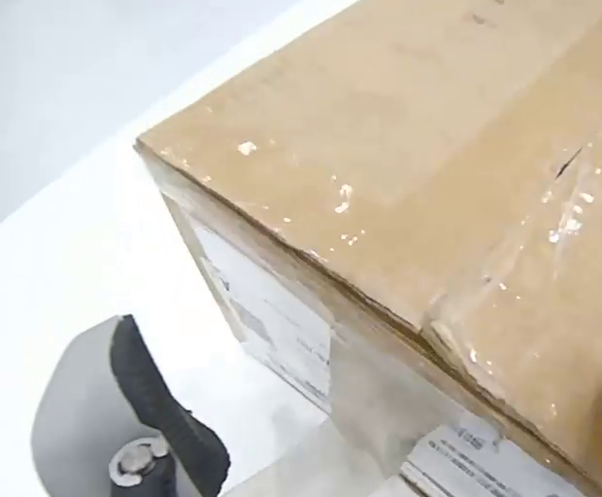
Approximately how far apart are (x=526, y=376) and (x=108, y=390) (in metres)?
0.101

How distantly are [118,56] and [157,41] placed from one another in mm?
124

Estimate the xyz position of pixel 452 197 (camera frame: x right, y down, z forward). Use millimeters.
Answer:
(49, -17, 149)

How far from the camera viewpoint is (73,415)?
87 mm

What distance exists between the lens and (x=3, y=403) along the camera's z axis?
0.988 feet

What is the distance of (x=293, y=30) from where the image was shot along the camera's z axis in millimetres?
492

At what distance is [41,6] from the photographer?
1.758 meters

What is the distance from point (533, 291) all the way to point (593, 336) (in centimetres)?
2.1

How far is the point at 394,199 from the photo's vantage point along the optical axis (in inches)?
5.94

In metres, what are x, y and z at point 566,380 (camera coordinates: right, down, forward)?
(0.073, 0.035, 0.115)

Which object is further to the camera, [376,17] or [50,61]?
[50,61]

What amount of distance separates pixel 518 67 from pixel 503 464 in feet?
0.498

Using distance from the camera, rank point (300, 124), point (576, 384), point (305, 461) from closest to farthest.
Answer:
point (576, 384) → point (300, 124) → point (305, 461)

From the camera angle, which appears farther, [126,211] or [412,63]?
[126,211]

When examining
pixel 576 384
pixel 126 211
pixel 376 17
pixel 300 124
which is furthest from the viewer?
pixel 126 211

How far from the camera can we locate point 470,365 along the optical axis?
12.0 cm

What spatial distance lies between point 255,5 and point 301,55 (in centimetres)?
165.7

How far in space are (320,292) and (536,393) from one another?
0.073 meters

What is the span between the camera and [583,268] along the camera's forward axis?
0.422ft

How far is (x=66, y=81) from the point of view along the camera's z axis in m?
1.537

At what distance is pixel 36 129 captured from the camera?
1.433m

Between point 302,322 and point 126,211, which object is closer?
point 302,322

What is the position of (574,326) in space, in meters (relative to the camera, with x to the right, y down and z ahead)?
(0.078, 0.021, 0.121)
